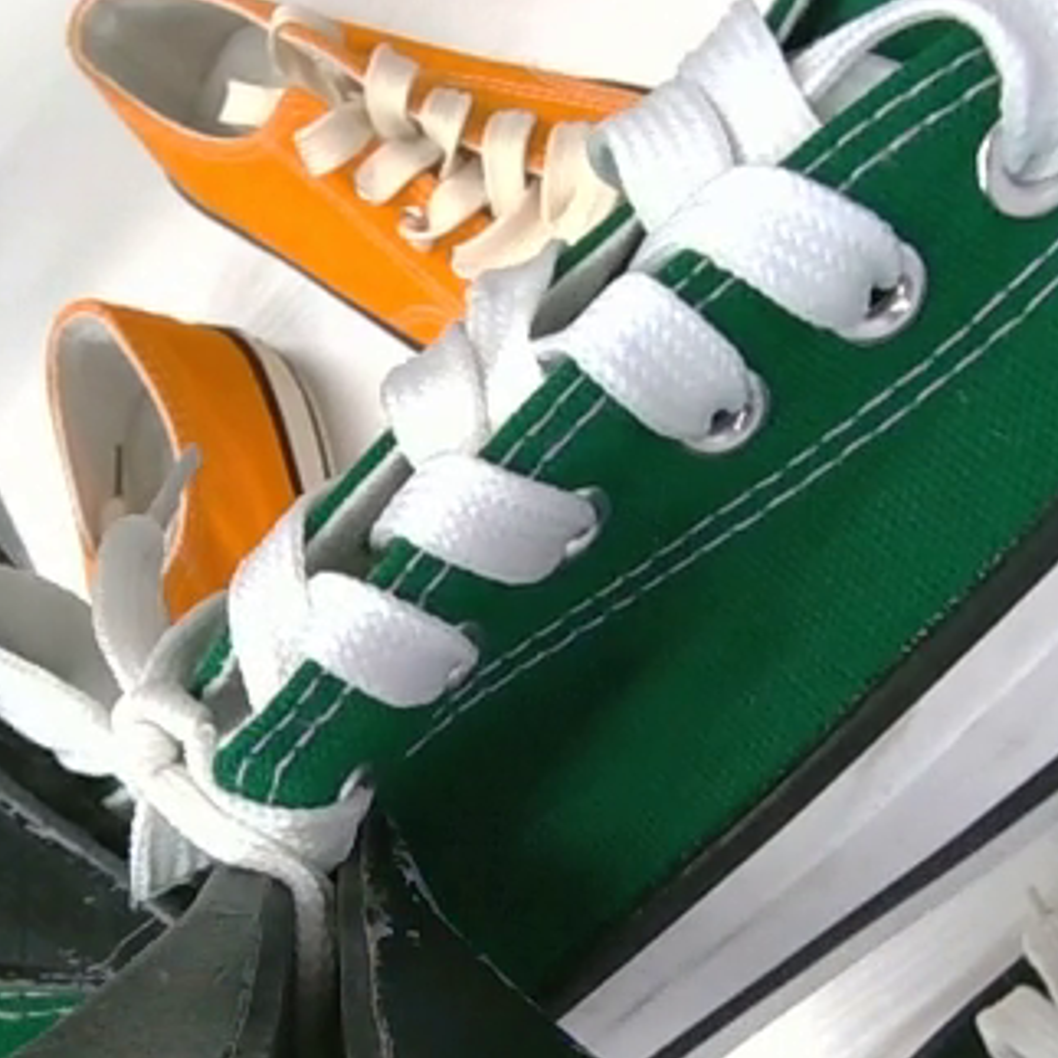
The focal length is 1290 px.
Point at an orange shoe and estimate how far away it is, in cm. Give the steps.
Pixel: (257, 96)
Edges: (304, 271), (363, 29)
Apparent size = sqrt((363 - 304)^2 + (271 - 29)^2) = 249 px
True size: about 6.5 cm
Distance from the camera = focal length * true size / apparent size = 1290 * 6.5 / 249 = 33.7 cm
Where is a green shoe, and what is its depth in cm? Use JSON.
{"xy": [912, 489], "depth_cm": 11.4}
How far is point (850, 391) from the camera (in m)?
0.111
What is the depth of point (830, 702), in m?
0.121
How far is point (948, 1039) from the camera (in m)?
0.262
